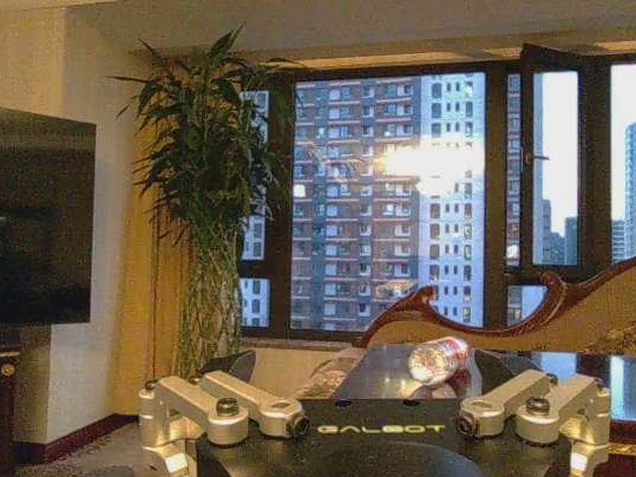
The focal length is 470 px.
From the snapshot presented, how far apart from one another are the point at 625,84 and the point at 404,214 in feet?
4.43

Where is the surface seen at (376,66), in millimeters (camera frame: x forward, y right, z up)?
(2588, 327, 951)

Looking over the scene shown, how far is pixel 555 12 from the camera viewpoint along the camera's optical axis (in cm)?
199.7

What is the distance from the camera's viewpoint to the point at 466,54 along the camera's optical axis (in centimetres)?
244.5

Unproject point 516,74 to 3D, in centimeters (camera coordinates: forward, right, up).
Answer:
(248.5, 107.3, 88.7)

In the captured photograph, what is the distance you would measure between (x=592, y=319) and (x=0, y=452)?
229.0 centimetres

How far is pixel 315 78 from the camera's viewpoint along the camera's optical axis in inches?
105.12

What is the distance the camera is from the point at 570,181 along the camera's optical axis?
2424 mm

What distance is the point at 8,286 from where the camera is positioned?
170.2 centimetres

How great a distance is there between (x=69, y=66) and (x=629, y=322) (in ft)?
8.07

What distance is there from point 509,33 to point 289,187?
136.8 cm

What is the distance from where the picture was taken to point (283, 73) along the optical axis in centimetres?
263.3

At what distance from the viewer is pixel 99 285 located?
222.8 cm

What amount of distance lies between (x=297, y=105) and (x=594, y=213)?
172.7 cm

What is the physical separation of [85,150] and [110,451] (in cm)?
133.9

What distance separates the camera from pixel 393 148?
261.3 cm

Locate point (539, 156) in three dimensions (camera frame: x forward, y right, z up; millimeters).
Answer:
(2434, 1184, 439)

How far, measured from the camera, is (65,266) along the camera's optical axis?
1827 mm

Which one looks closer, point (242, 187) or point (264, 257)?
point (242, 187)
